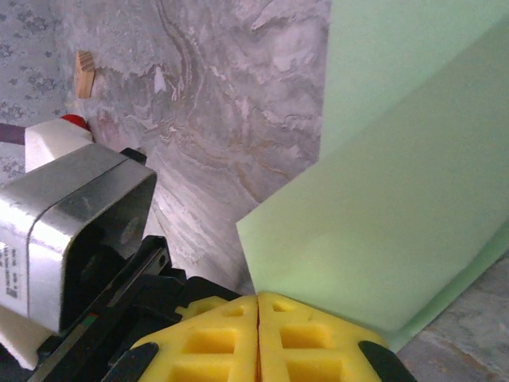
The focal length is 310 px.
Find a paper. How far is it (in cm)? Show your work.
Position in the image: (368, 236)
Endpoints: (364, 129), (476, 276)
Apparent size = sqrt((476 - 364)^2 + (276 - 129)^2) = 185 px
Real size ≈ 4.5 cm
Distance from the camera = focal length * real size / apparent size = 310 * 4.5 / 185 = 7.5 cm
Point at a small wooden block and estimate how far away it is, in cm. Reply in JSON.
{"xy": [85, 69], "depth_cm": 36.3}
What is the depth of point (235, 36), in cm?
13.8
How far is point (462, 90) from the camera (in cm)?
6.7
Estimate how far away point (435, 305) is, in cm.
8.2
